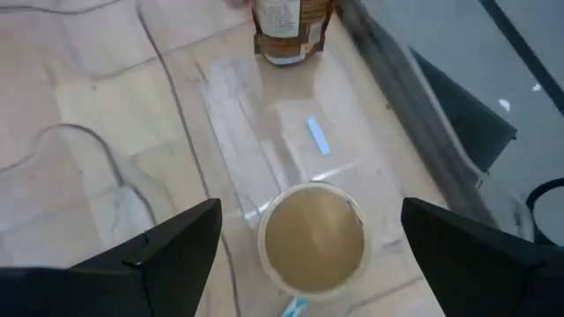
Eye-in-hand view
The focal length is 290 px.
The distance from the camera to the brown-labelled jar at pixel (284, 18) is 23 centimetres.
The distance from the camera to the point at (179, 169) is 27 centimetres.
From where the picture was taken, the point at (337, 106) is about 28 centimetres away.
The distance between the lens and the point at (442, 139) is 26 centimetres.
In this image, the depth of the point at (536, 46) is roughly 128 centimetres.
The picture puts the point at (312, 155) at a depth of 27 centimetres.
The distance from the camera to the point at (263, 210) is 26 centimetres.
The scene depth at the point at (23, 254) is 25 centimetres.
